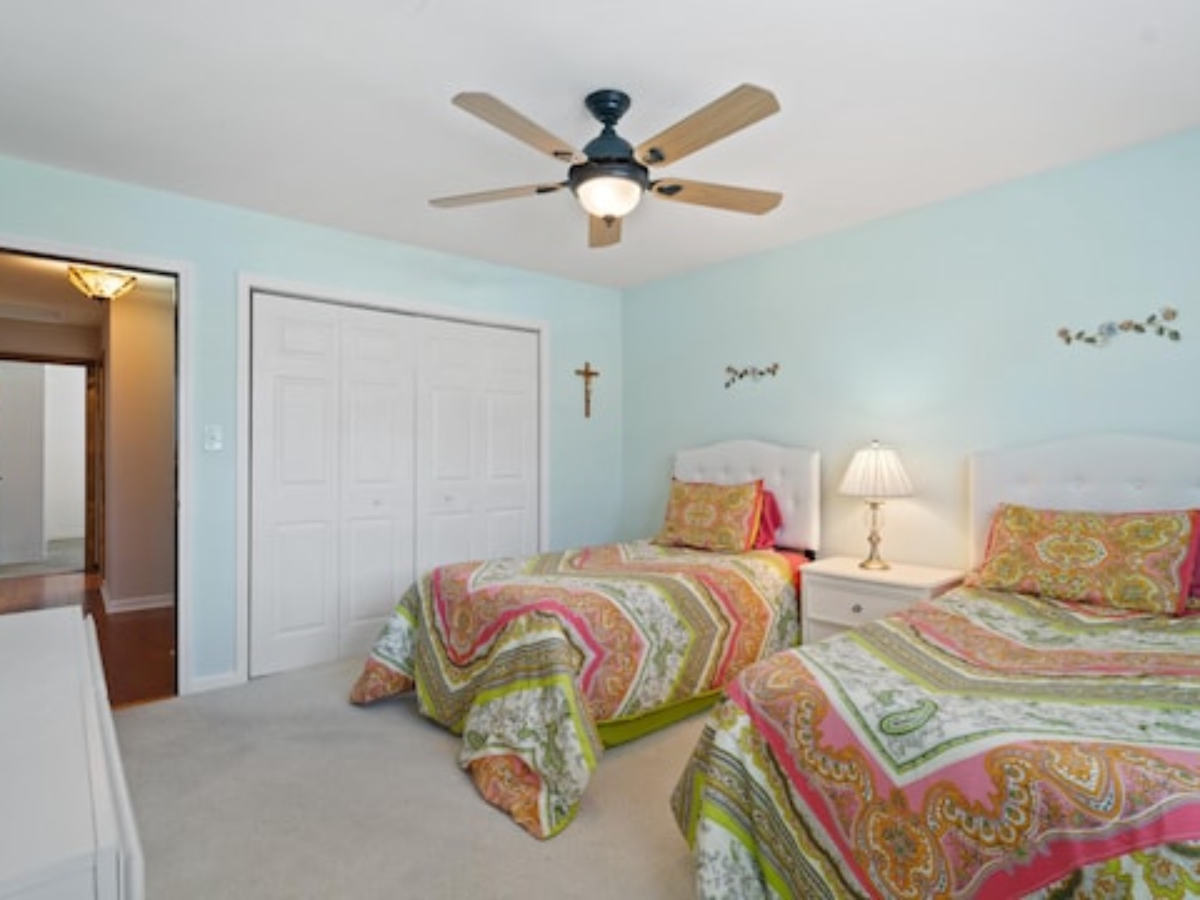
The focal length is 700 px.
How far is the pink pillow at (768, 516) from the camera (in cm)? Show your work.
Opposite edges: (770, 490), (762, 550)
Actual size ≈ 33.4 cm
Size in the image = √((770 - 762)² + (550 - 490)²) = 61 px
Distance = focal length · actual size / size in the image = 700 · 33.4 / 61 = 383.3 cm
